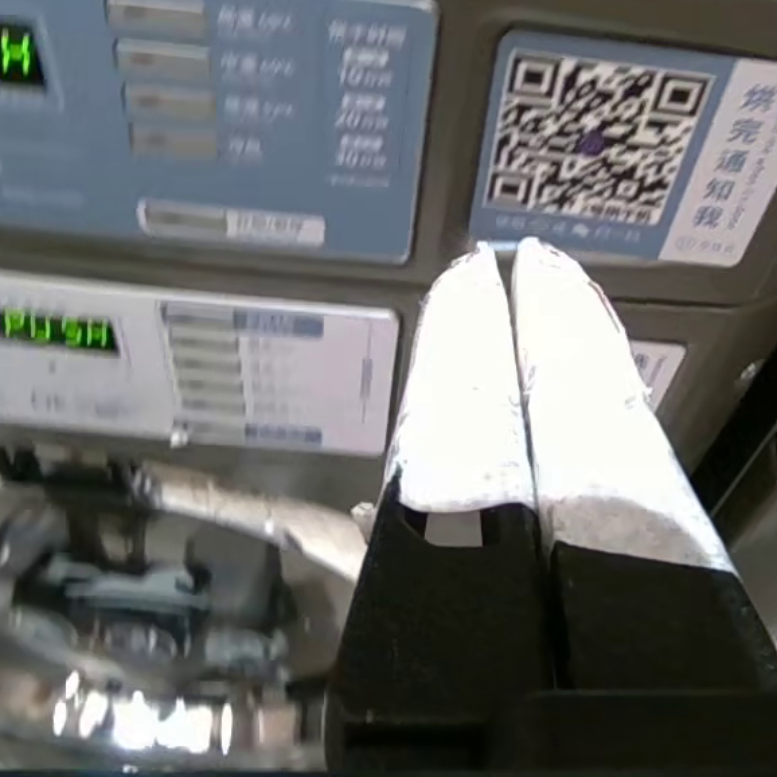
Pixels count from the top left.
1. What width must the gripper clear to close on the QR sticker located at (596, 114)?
63 millimetres
